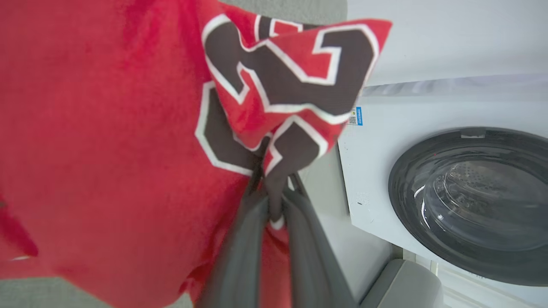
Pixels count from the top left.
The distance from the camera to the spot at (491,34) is 0.430 m.
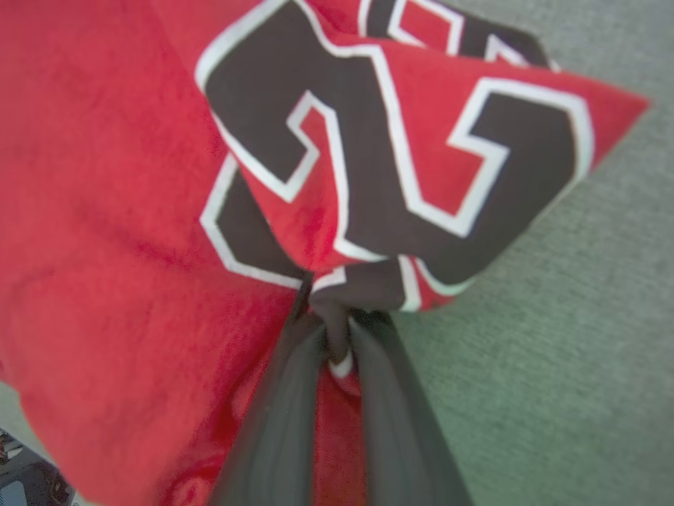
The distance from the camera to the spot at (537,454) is 0.087 m.
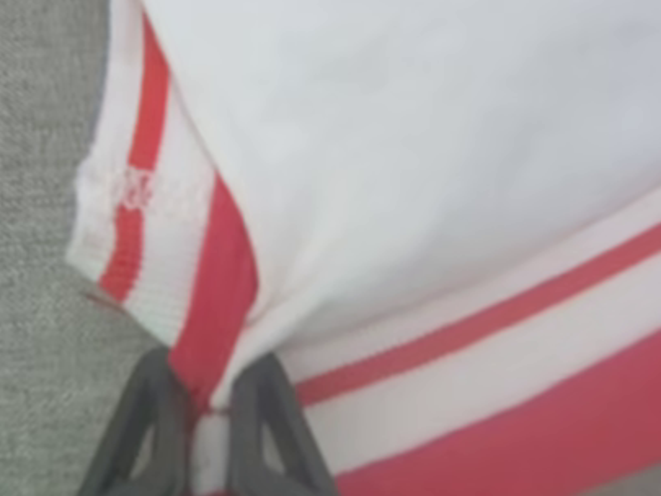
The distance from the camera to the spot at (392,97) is 0.119 m.
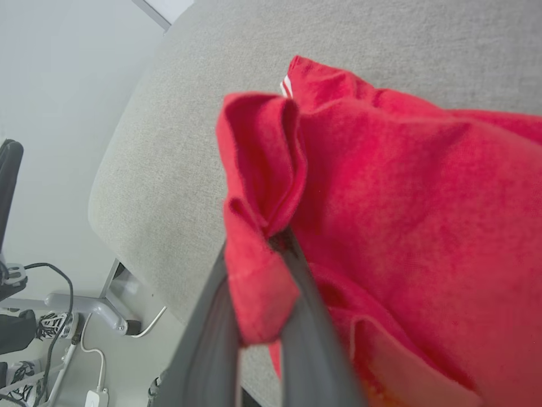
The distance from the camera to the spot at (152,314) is 0.856 m.
